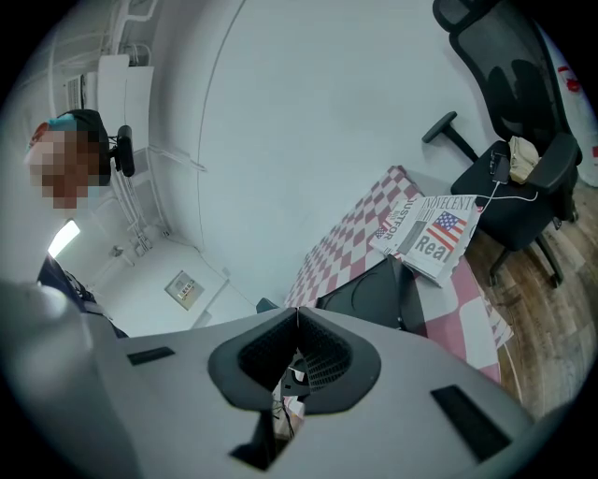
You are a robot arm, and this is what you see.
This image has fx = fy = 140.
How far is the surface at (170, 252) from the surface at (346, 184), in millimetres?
2905 mm

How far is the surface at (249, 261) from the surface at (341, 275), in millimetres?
1496 mm

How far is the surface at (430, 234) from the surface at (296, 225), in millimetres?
967 mm

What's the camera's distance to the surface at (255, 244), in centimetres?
148.6 cm

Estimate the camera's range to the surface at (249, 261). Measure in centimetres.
175.6 cm

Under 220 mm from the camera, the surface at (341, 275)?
No

